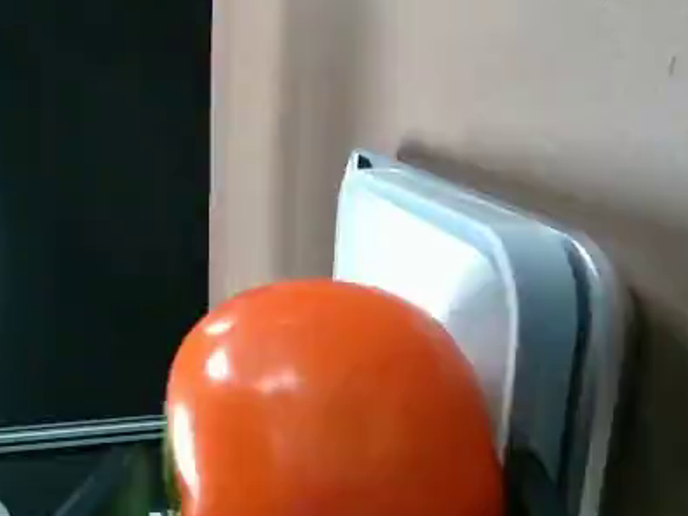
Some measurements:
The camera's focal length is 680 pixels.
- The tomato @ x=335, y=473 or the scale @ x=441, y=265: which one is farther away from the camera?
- The scale is further.
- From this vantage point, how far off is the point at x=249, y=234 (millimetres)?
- 807 millimetres from the camera.
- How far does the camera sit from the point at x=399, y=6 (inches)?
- Around 12.1 inches.
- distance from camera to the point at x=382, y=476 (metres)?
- It's about 0.118 metres away.
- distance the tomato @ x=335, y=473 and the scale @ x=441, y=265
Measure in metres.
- Estimated: 0.072 metres.
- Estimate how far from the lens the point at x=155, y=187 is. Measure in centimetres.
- 137.1 centimetres or so.
